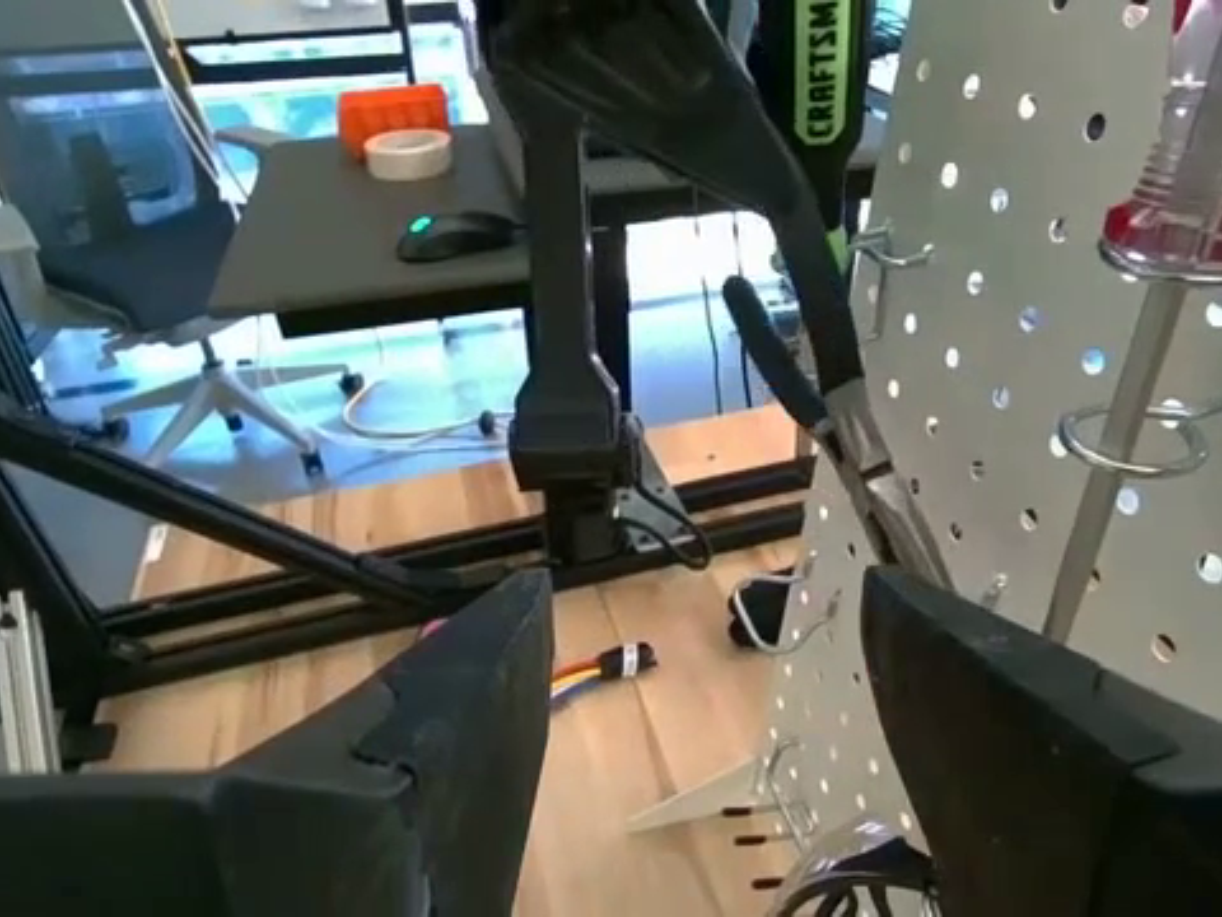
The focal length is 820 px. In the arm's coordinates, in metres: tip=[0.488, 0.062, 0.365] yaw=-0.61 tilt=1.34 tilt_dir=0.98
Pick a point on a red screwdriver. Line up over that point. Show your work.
Red screwdriver: pixel (1220, 154)
Where the gripper would land: below the image
Error right in the image ~ 0.086 m
Error up in the image ~ 0.057 m
Image right, in the arm's axes = (cos(yaw), sin(yaw)) = (cos(-0.61), sin(-0.61)) = (0.820, -0.573)
Image up, in the arm's axes = (-sin(yaw), cos(yaw)) = (0.573, 0.820)
Move = error right * image right + error up * image up = 0.086 * (0.820, -0.573) + 0.057 * (0.573, 0.820) = (0.103, -0.003) m
New position = tip + move = (0.488, 0.062) + (0.103, -0.003) = (0.591, 0.059) m
Length of the move = sqrt(0.103**2 + (-0.003)**2) = 0.103 m
Already lined up (within 0.02 m)? 0.103 >= 0.02, so no
